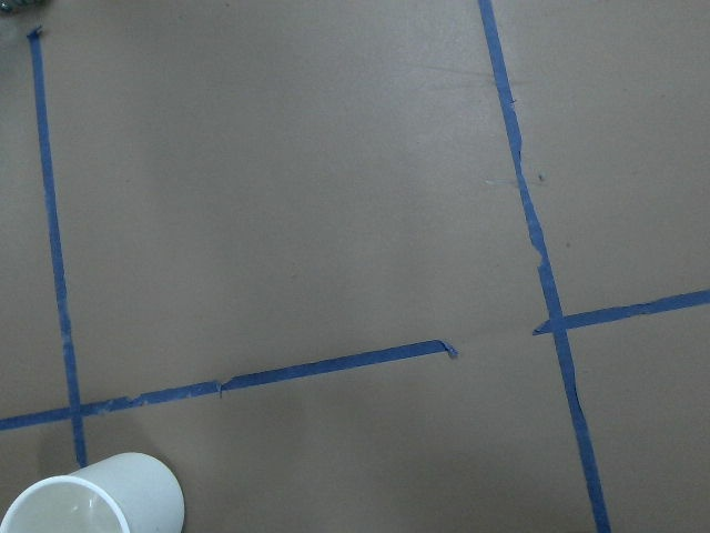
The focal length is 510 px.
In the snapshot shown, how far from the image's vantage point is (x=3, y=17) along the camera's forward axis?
1.565ft

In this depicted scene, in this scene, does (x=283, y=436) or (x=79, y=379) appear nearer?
(x=283, y=436)

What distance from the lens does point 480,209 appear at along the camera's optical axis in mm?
401

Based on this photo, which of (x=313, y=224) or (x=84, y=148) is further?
(x=84, y=148)

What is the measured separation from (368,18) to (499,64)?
116 mm

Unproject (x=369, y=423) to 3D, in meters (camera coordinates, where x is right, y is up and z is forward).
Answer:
(0.010, -0.122, 0.394)

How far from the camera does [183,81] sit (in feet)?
1.462

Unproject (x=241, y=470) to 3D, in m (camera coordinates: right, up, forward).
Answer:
(-0.090, -0.161, 0.403)

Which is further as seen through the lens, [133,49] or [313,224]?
[133,49]

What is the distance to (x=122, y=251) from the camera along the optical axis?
43.6 cm

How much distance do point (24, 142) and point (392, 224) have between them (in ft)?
1.113

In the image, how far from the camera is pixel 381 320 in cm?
40.1

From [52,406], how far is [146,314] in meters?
0.112

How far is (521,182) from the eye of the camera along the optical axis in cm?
39.9

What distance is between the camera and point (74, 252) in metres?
0.441

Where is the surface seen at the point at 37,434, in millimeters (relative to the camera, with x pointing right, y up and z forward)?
(-267, -142, 428)

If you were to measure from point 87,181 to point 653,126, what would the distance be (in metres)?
0.467

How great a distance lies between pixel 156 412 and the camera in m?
0.417

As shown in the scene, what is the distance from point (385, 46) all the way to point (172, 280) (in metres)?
0.263

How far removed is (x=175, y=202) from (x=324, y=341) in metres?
0.173

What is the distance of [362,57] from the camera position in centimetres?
42.7
